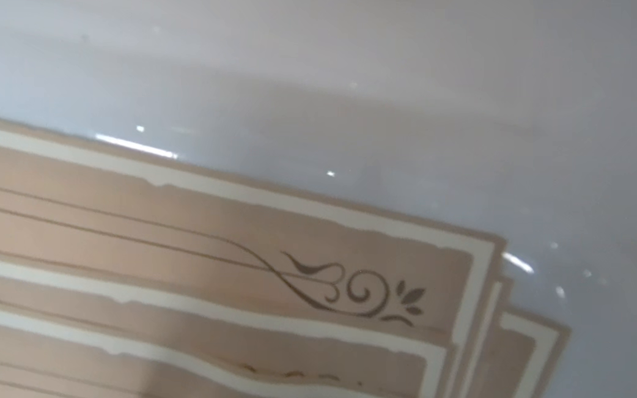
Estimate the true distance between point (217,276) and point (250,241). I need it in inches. 0.4 in
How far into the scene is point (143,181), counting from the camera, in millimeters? 78 mm
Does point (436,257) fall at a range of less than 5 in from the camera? yes
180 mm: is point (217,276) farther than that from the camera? no
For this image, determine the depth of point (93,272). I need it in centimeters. 7.8 cm
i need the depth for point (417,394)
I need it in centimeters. 9.3 cm
